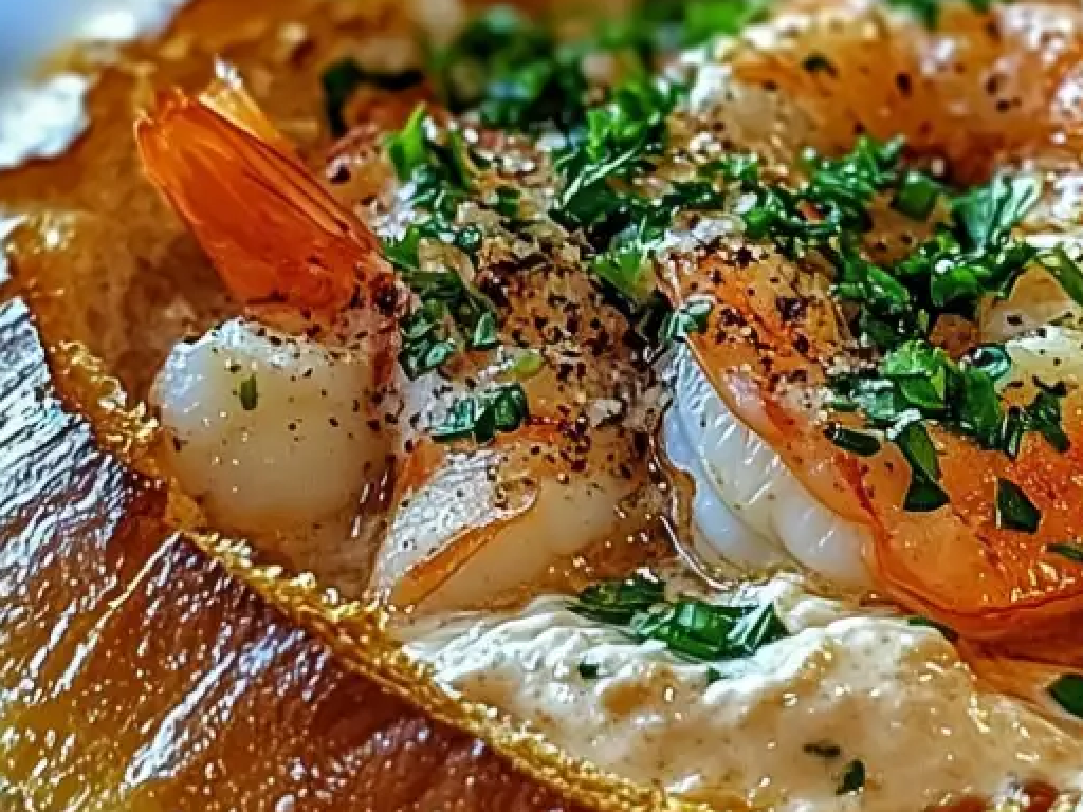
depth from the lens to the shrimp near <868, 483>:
0.305 meters.
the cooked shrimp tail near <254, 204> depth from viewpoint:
0.323 meters.
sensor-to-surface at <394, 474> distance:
0.316 meters.
